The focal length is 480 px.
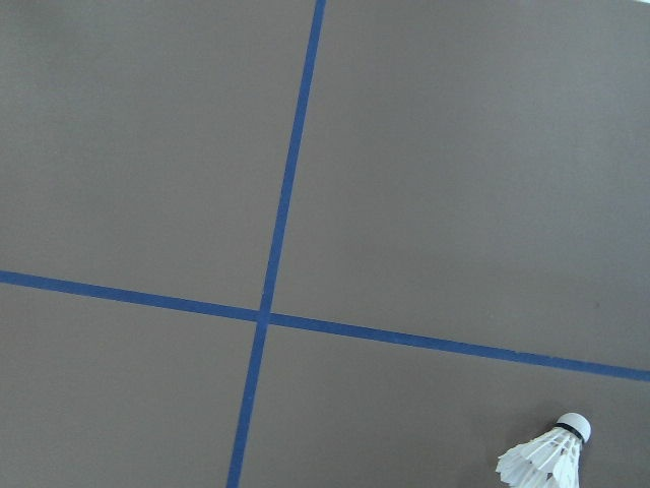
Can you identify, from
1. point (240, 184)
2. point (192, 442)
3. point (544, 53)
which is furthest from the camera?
point (544, 53)

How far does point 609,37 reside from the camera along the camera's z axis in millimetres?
514

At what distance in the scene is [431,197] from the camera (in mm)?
461

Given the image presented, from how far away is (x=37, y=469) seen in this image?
1.268 ft

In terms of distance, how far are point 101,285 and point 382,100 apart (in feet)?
1.03

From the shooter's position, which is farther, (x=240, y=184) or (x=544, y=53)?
(x=544, y=53)

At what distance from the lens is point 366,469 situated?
41.1 centimetres

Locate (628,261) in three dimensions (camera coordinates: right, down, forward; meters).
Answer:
(0.298, 0.009, 0.471)

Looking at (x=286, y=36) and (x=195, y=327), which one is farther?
(x=286, y=36)

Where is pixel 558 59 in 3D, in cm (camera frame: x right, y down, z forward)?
(24.4, -20.3, 50.3)

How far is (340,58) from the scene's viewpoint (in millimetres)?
477

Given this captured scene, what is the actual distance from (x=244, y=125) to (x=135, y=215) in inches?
5.12

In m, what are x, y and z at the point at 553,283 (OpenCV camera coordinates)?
(0.218, 0.029, 0.459)

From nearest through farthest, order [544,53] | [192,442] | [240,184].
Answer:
[192,442] < [240,184] < [544,53]

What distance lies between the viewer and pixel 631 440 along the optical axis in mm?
439

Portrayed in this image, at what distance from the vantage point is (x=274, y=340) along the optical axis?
1.390 feet

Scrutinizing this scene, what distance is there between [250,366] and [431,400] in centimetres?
16.3

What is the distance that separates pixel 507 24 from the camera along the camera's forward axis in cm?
50.3

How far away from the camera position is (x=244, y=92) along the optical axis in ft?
1.51

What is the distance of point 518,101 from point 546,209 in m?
0.12

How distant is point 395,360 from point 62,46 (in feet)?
1.41

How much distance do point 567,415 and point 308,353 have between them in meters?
0.24

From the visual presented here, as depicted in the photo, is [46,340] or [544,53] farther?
[544,53]
